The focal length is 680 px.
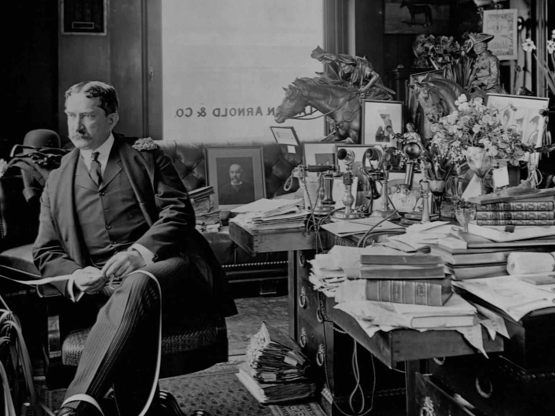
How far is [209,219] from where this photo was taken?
5.05 m

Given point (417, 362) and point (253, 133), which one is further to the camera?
point (253, 133)

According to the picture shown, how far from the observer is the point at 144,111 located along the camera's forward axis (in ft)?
21.7

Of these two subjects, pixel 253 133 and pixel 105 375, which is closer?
pixel 105 375

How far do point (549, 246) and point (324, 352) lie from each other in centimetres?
129

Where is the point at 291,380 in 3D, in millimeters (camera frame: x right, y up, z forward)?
(63, -815, 3174)

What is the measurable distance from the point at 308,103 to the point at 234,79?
2.33 metres

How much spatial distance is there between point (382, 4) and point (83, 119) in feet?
17.0

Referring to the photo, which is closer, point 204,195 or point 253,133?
point 204,195

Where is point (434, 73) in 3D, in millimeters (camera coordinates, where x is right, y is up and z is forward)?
(1327, 1137, 5797)

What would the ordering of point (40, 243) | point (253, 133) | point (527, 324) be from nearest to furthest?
point (527, 324) → point (40, 243) → point (253, 133)

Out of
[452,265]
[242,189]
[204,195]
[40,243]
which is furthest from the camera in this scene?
[242,189]

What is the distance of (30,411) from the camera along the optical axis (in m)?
2.95

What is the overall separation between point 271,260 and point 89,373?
3102mm

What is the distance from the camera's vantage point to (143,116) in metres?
6.62

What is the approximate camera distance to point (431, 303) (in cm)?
172

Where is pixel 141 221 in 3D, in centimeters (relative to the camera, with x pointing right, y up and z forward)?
(-55, -5, 271)

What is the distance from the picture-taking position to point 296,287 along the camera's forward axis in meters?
3.49

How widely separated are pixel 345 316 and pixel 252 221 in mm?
1232

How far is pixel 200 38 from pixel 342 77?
7.92ft

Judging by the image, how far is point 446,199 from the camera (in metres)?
2.75

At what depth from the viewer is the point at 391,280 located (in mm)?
1764

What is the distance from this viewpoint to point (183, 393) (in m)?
3.31
